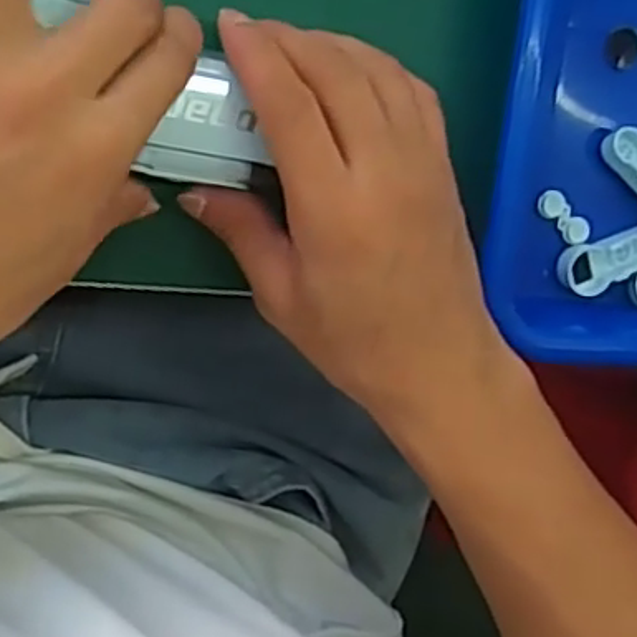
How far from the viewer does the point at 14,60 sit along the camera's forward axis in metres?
0.22

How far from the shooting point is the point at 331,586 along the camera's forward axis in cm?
42.7

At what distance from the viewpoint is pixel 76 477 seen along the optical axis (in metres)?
0.38

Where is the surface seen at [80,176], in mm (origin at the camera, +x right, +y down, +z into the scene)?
(-62, -37, 234)

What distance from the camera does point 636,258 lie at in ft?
1.22

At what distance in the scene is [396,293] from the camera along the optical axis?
0.29m

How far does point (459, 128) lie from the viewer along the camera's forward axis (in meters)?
0.34

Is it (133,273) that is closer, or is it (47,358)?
(133,273)

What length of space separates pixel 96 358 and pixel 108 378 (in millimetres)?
11

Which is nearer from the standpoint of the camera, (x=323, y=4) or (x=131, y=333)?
(x=323, y=4)

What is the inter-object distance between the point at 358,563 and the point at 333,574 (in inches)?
1.64

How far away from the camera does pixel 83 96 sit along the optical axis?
232mm

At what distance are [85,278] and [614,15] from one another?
0.22 meters

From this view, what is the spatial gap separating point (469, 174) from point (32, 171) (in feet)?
0.57

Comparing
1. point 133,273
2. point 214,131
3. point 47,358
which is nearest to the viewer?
point 214,131

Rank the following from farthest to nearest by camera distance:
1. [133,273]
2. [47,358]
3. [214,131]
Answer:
1. [47,358]
2. [133,273]
3. [214,131]

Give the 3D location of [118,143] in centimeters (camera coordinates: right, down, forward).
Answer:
(-5.3, -4.6, 23.8)

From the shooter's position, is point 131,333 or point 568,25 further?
point 131,333

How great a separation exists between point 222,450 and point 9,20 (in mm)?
235

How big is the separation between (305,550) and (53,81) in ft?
0.86

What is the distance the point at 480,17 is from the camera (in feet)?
1.12

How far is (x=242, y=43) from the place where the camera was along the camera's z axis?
0.28 meters

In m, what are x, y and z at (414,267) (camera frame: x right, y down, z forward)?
(0.029, -0.016, 0.289)
